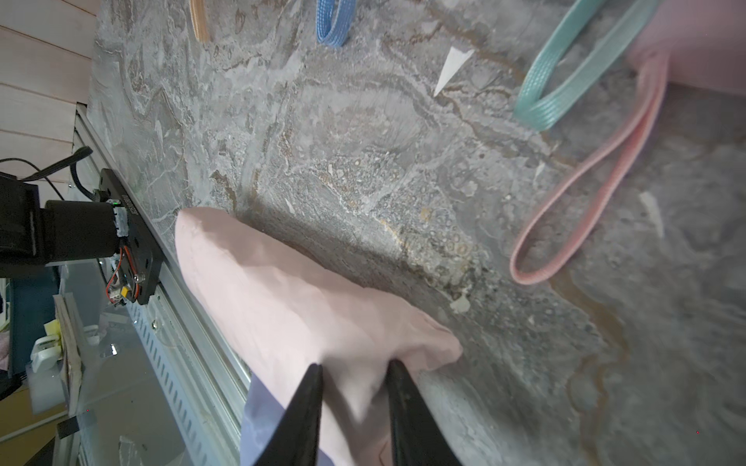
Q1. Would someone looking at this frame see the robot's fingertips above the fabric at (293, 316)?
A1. No

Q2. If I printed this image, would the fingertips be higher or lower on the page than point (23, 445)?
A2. Higher

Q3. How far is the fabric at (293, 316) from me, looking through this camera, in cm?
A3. 10 cm

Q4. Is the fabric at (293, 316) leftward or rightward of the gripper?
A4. Left

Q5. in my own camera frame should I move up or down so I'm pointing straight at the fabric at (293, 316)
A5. Up

